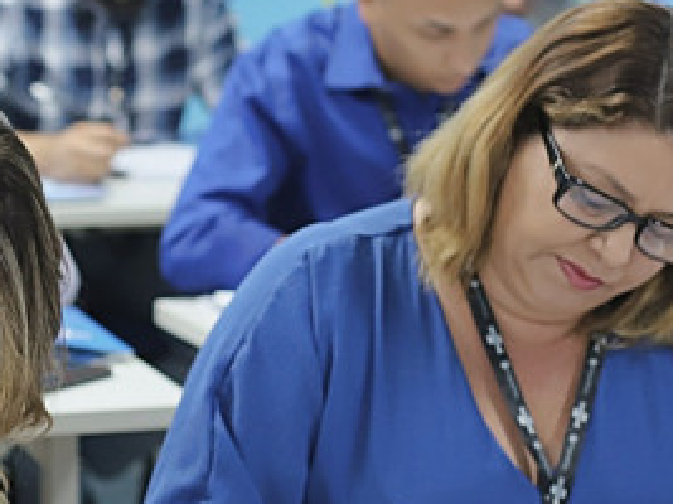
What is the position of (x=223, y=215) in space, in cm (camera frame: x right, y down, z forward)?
(-21, -7, 387)

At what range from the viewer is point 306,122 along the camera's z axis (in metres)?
4.04

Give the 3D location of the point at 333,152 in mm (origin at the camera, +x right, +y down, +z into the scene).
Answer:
(-6, -195, 4040)

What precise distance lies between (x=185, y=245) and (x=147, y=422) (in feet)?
2.99

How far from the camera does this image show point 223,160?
397cm

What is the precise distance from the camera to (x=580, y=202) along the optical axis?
2.19 meters

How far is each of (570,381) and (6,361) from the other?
2.33 ft

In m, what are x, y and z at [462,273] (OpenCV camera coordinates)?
(0.14, 0.02, 2.29)

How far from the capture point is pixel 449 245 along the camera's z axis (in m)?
2.27

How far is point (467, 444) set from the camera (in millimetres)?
2238

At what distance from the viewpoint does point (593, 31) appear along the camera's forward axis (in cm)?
224

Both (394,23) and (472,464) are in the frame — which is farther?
(394,23)

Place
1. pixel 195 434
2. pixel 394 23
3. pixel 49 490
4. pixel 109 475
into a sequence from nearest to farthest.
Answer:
pixel 195 434
pixel 49 490
pixel 394 23
pixel 109 475

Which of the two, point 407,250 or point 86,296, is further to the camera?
point 86,296

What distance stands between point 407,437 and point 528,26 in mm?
2543

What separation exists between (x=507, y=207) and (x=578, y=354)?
0.67ft

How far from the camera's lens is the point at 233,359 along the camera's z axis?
219cm

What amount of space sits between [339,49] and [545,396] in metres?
1.77

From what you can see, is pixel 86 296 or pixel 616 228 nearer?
pixel 616 228

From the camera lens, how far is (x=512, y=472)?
88.3 inches

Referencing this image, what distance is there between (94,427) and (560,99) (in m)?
1.04

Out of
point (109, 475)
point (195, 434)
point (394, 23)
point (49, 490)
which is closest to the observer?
point (195, 434)

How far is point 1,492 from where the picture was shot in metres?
2.10
